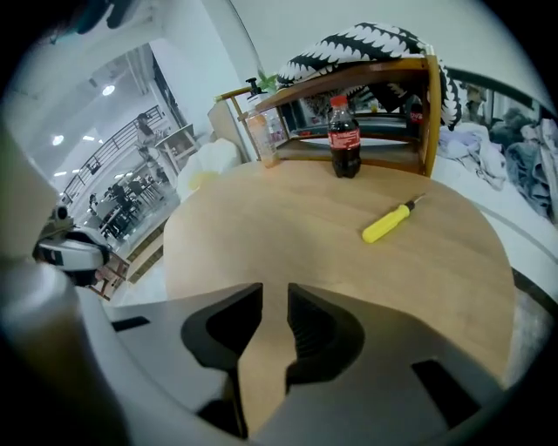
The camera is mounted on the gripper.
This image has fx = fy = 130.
1. depth of point <188, 131>
~1466 mm
2. What is the range offset of the cola bottle at <344, 138> behind the yellow screwdriver at <388, 222>?
~59 mm
3. Depth reading at point <248, 142>?
~1125 mm
4. Looking at this photo, is point <370, 121> farther from the camera than point <201, 279>? Answer yes or no.
Yes
5. Work out how far point <185, 253> is from the camera's viewpoint.
~269 mm
